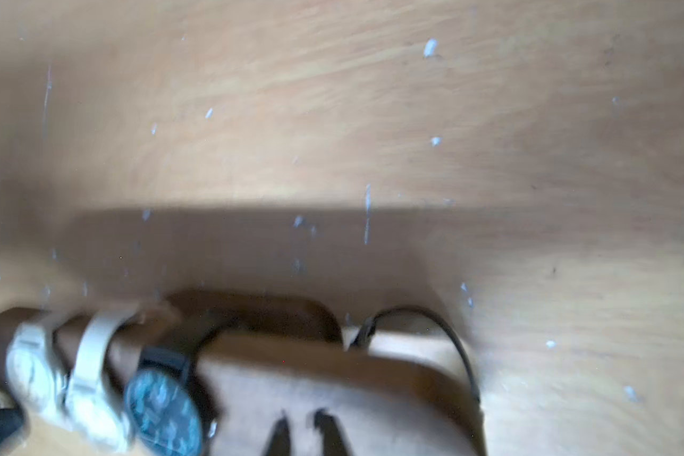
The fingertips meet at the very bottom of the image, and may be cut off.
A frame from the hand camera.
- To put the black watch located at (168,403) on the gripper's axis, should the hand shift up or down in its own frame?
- down
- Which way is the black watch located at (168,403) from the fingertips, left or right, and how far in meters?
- left by 0.050 m
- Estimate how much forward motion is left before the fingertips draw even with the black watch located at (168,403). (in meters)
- 0.032 m
